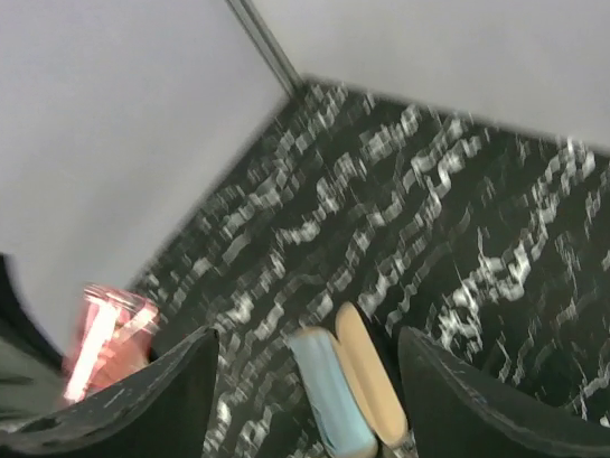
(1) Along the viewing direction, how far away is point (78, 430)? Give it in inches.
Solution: 2.0 in.
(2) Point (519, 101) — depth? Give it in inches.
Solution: 20.6 in.
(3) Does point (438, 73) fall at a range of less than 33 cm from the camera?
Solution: No.
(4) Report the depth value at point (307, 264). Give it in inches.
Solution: 23.5 in.
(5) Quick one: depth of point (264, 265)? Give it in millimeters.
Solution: 628 mm.
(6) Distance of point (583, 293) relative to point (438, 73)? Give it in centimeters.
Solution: 32.7 cm.
